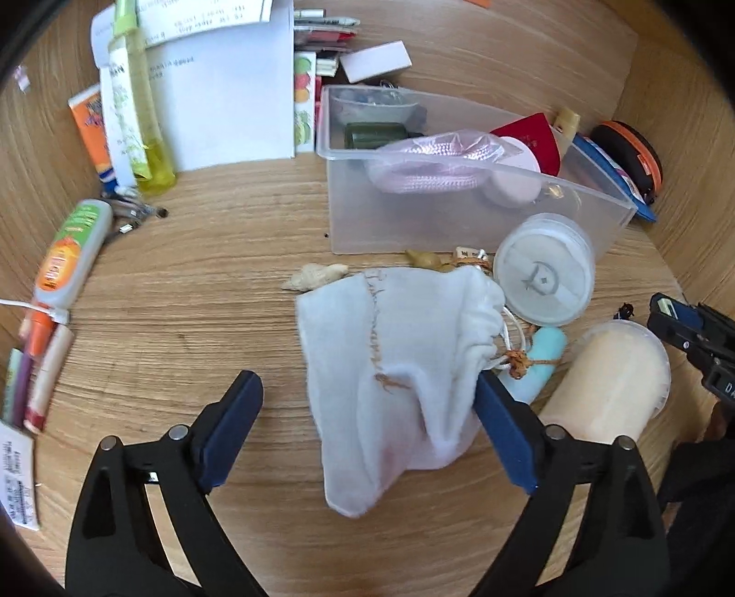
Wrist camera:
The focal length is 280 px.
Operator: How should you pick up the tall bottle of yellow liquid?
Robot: Grip it gently around its body and keep it upright so that nothing spills.
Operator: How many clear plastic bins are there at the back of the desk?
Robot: There is one clear plastic bin.
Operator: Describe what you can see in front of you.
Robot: A white cloth drawstring pouch lies on a wooden surface, between the dark jaws of my gripper. Behind it is a clear plastic bin holding assorted items, with papers and a bottle of yellow liquid to its left. Pens, tubes and small containers are scattered around the sides.
Operator: Under 20 centimetres from the camera, the white drawstring pouch @ <395, 368>? True or false?
Robot: True
